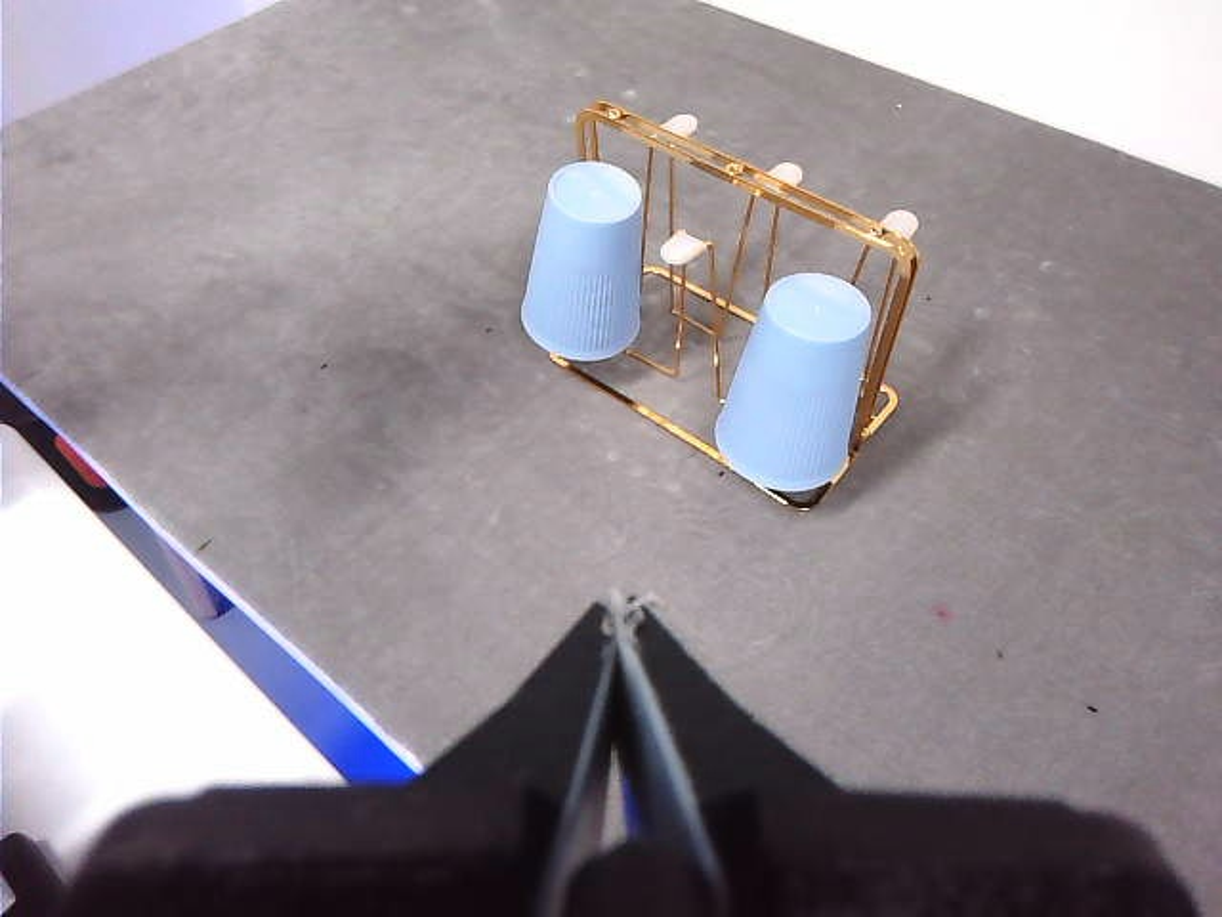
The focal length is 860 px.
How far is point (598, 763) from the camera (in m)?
0.10
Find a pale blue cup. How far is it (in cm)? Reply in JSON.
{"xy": [783, 430], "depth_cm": 47.5}
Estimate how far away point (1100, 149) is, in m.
0.77
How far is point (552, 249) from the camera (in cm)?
50.2
